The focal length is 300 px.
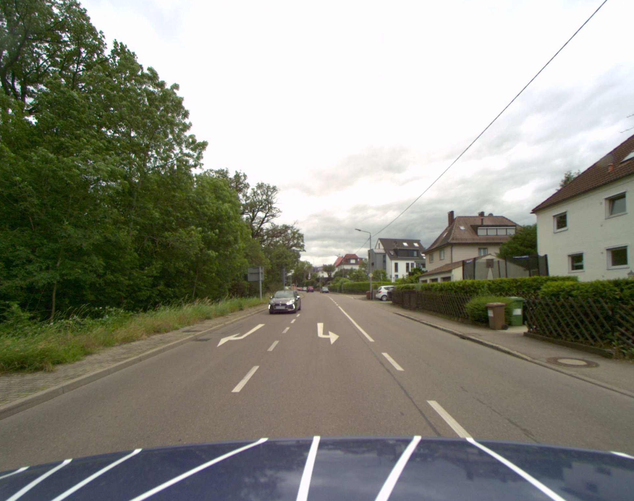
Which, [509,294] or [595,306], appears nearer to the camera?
[595,306]

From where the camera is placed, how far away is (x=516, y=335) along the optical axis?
9.21m

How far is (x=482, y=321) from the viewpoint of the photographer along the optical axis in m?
10.6

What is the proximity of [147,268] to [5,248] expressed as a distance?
623cm

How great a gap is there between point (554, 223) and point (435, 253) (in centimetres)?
2106

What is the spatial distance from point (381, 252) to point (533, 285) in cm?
6169

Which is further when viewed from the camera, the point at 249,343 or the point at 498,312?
the point at 498,312

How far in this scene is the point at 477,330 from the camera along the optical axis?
34.7ft

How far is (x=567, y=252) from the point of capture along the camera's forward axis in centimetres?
1945

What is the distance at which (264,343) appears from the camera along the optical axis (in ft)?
29.8

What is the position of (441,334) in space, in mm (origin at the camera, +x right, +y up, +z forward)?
(4487, -3039, 10428)

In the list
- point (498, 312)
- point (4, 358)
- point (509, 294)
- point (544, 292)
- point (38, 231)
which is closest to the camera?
point (4, 358)

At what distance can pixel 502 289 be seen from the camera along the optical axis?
38.3 ft

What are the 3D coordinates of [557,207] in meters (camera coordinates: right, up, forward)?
(16.15, 2.80, 20.55)

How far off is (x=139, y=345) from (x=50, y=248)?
763cm

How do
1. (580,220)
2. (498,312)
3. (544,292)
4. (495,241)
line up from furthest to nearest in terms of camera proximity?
(495,241), (580,220), (498,312), (544,292)

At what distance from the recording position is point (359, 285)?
58504 mm

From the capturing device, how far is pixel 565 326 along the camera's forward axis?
7223 mm

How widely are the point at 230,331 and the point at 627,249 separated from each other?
20.4 meters

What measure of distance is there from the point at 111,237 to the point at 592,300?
18135 millimetres

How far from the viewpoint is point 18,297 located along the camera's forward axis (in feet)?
35.8

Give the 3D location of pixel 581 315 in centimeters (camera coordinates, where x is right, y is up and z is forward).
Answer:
(631, -157, 697)

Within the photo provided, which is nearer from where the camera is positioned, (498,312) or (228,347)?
(228,347)
